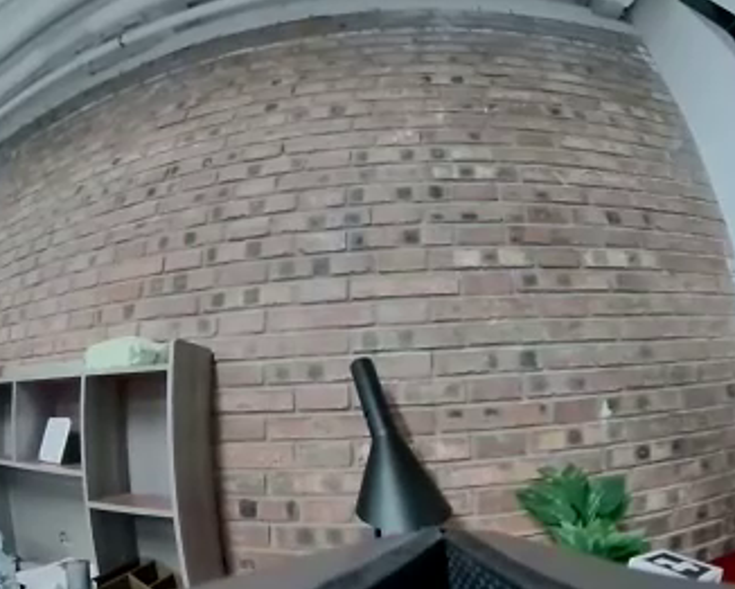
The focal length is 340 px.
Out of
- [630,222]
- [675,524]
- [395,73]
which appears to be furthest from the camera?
[395,73]

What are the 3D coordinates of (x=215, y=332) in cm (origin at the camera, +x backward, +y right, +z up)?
(-79.3, -36.0, -8.2)

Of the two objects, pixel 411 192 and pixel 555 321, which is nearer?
pixel 555 321

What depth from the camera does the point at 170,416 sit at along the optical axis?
1.967 feet

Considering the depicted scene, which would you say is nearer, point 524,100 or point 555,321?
point 555,321

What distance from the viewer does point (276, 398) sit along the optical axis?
2.359 feet

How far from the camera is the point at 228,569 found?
2.004 feet

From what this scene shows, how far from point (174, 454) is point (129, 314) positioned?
0.454 m

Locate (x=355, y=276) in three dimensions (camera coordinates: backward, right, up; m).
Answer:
(-0.779, -0.028, 0.041)

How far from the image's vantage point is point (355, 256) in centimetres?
79.6

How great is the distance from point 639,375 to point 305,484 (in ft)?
2.596

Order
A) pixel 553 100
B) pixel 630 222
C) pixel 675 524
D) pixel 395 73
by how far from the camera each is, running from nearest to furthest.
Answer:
pixel 675 524
pixel 630 222
pixel 553 100
pixel 395 73

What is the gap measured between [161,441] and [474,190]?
0.959 meters

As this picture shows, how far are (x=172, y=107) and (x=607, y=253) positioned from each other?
143.1 cm

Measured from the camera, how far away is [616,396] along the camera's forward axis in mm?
599

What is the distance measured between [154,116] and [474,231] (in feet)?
3.822

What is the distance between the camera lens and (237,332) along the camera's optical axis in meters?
0.783

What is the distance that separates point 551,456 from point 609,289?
420 millimetres

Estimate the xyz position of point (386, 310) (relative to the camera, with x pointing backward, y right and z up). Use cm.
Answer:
(-74.2, 4.1, -3.4)

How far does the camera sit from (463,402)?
0.652 metres

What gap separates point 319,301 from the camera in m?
0.774

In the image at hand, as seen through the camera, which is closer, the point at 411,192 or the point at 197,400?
the point at 197,400

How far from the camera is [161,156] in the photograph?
1.026 m
